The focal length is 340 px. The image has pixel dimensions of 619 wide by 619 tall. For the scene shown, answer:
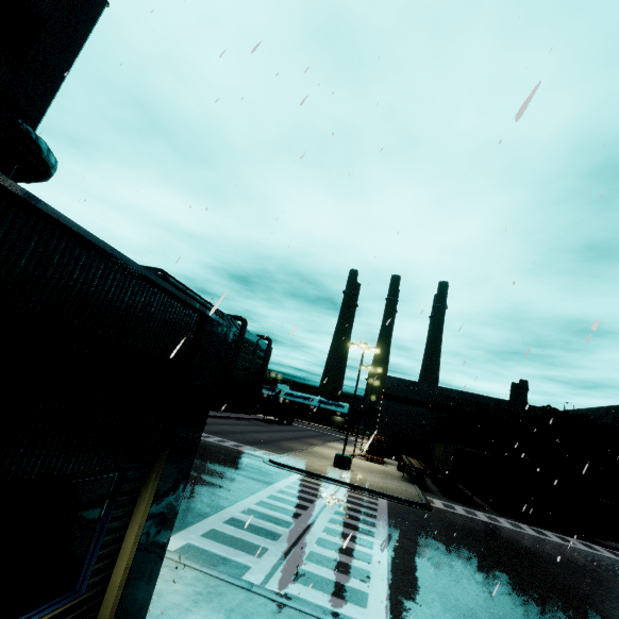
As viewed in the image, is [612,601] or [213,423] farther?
[213,423]

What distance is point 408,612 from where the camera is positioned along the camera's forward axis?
318 inches

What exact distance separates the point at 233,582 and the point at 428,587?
241 inches

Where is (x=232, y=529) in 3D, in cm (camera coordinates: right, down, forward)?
(-240, 695, 1059)

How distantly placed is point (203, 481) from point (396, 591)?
9351 mm

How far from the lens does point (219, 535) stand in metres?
9.92

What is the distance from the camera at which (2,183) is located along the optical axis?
270 centimetres

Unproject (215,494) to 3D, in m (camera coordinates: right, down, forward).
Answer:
(-3.78, 7.54, 13.70)

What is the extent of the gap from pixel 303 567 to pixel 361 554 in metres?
2.77

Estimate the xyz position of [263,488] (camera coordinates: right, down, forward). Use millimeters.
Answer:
(-2191, 8685, 16193)

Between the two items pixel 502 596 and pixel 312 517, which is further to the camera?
pixel 312 517

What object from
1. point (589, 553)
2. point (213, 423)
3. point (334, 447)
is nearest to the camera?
point (589, 553)

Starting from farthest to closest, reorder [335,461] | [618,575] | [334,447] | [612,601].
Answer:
[334,447], [335,461], [618,575], [612,601]

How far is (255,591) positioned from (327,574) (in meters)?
2.94

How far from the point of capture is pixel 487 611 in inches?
356

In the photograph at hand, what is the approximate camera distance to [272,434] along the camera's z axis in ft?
142

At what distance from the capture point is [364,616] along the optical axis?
7.46m

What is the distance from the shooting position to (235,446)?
26.9 meters

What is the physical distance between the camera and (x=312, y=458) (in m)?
28.0

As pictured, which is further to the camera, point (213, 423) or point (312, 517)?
point (213, 423)

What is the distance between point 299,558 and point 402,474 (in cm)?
2558

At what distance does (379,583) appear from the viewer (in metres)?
9.21

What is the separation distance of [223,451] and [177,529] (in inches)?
565
